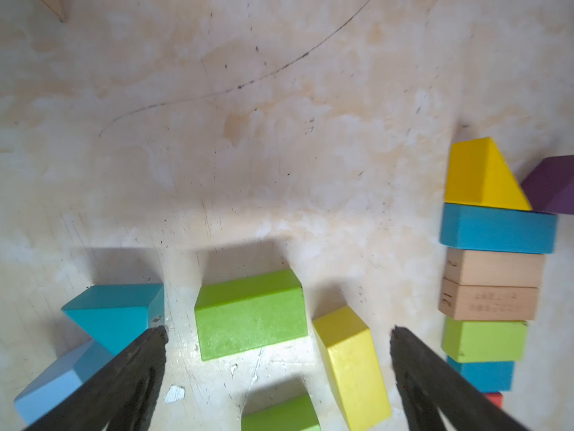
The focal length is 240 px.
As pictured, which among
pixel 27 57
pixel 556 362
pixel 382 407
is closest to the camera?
pixel 27 57

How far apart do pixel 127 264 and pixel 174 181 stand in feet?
0.18

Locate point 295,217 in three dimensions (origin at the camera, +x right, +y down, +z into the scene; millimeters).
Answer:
(5, 1, 165)

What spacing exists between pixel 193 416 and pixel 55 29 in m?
0.24

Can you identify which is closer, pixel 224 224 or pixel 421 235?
pixel 224 224

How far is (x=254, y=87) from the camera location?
15.0 cm

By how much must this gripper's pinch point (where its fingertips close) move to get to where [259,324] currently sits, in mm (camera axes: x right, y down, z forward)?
(-10, 10, 39)

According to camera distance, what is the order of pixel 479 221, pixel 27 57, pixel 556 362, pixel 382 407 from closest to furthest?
pixel 27 57 → pixel 382 407 → pixel 479 221 → pixel 556 362

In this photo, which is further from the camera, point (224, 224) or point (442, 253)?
point (442, 253)

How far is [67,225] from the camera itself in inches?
5.25

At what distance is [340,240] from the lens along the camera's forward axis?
0.573 ft

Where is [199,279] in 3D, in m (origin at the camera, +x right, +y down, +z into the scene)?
(-0.057, 0.039, 0.155)

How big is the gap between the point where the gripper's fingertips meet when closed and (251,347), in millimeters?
47

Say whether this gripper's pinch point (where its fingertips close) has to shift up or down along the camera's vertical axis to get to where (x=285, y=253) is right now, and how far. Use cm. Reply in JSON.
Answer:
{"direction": "up", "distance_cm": 2.3}

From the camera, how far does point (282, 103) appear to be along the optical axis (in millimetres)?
156

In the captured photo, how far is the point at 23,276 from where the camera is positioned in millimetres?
131

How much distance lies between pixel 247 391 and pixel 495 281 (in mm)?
197

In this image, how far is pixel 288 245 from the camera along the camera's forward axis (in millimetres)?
166

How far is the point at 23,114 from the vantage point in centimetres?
12.3

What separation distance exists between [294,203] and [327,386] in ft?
0.43

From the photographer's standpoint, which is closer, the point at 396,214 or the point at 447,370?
the point at 447,370

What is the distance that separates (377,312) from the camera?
188mm

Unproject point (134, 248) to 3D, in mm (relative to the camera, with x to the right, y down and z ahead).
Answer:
(-94, 19, 143)

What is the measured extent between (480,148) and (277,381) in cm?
20.4

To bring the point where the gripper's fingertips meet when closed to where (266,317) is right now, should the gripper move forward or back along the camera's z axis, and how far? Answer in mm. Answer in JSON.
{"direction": "forward", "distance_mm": 39}

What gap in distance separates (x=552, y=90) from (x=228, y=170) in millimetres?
268

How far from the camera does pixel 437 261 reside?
195 mm
